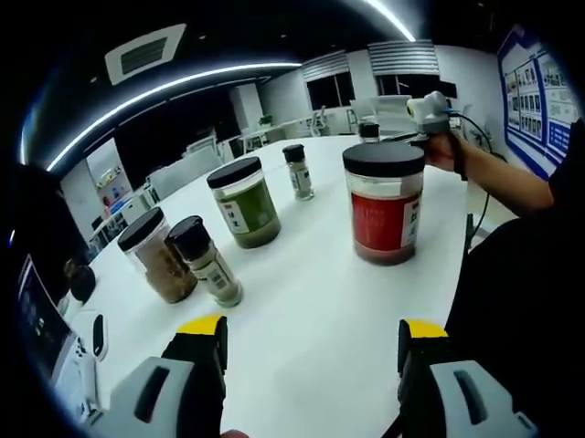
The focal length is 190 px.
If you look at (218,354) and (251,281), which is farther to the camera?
(251,281)

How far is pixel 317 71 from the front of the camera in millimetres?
3739

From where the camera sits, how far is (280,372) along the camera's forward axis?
0.444 feet

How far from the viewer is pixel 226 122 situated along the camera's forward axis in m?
4.567

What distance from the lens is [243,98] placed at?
4.635 metres

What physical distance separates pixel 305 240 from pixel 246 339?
15.9 cm

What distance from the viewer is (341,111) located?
390.2 centimetres

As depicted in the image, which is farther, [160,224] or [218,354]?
[160,224]

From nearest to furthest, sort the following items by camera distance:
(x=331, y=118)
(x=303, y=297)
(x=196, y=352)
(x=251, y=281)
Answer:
(x=196, y=352) < (x=303, y=297) < (x=251, y=281) < (x=331, y=118)

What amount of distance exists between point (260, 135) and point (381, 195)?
14.268ft

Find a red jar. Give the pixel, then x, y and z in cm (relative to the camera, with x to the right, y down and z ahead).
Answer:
(384, 203), at (6.8, -2.8, 16.3)

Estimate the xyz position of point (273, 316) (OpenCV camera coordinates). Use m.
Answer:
(-0.036, 0.086, 0.187)

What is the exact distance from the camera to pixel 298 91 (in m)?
4.415

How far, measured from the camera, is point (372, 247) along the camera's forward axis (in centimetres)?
19.9

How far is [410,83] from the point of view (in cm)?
277.6

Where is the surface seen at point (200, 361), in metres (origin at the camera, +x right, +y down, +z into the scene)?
(-0.047, 0.056, 0.061)

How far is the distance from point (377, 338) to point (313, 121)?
406.5 centimetres

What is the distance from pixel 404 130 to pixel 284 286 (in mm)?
1891
